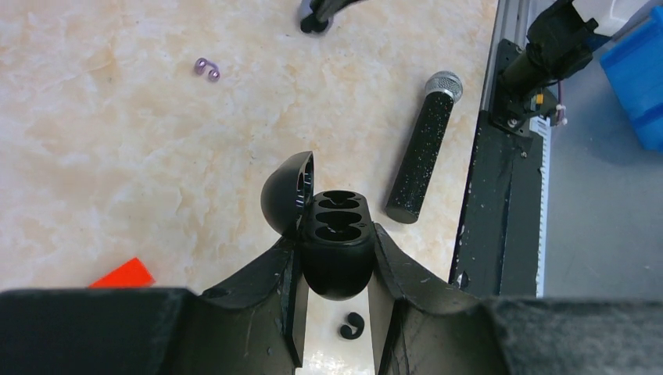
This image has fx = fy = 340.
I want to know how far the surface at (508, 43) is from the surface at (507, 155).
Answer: 0.239 metres
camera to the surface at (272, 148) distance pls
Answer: 0.391 metres
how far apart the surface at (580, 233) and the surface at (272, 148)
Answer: 0.454 metres
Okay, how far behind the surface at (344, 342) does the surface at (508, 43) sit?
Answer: 0.260 metres
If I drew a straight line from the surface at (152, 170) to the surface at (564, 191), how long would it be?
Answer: 0.558 metres
